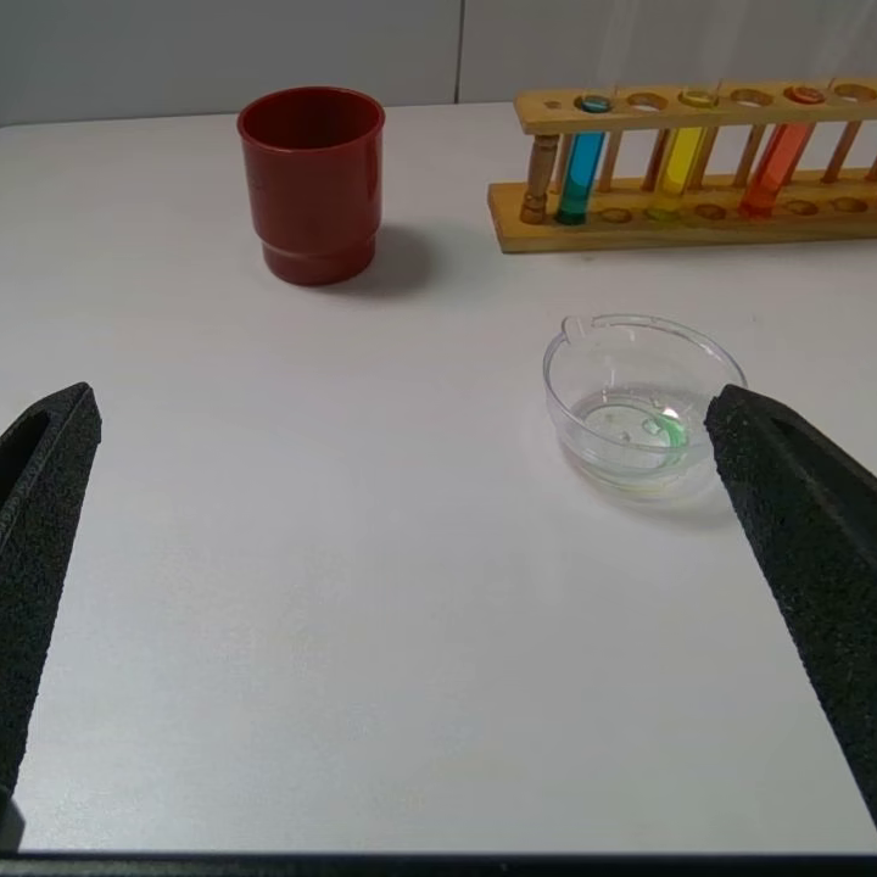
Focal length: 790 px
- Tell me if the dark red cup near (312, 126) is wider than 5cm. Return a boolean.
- true
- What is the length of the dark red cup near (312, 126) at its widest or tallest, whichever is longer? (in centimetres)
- around 11.5cm
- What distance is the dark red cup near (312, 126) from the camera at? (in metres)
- around 0.472m
